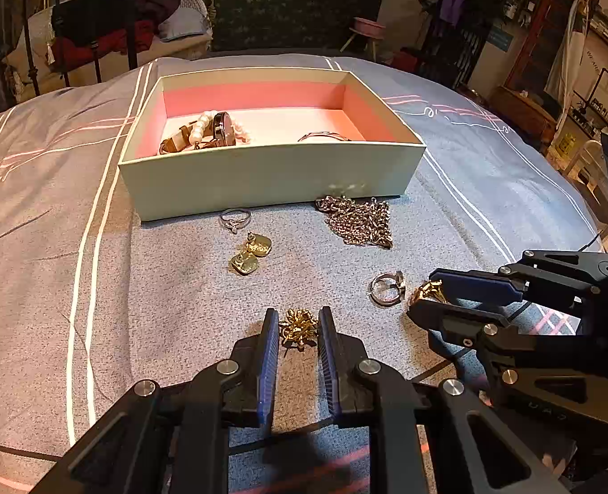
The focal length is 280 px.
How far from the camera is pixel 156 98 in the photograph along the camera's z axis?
192 millimetres

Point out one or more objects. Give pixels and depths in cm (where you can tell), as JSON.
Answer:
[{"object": "bedspread", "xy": [165, 283], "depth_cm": 13.6}, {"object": "chain", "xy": [360, 221]}, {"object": "earrings", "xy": [251, 252], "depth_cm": 15.6}, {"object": "box", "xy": [264, 176], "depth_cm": 16.2}]

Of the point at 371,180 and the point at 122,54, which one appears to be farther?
the point at 122,54

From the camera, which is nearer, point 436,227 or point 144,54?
point 436,227

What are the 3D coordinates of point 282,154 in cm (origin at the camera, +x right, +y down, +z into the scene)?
(-1.2, -5.3, 15.2)

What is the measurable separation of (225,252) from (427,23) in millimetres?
3106

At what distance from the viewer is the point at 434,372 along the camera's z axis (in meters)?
0.124

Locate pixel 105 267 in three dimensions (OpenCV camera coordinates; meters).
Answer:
(-0.122, 0.013, 0.138)

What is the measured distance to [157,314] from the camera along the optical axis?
0.406 feet

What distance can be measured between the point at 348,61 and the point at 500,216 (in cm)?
40.0

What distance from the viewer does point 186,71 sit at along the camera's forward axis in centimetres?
32.0

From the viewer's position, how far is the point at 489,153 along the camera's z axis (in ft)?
1.102

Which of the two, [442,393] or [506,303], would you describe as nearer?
[442,393]

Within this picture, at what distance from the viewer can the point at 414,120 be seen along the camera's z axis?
0.320 m

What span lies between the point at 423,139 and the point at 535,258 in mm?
212

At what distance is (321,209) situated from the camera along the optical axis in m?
0.189

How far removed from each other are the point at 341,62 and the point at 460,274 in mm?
447

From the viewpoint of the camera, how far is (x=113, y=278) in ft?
0.443
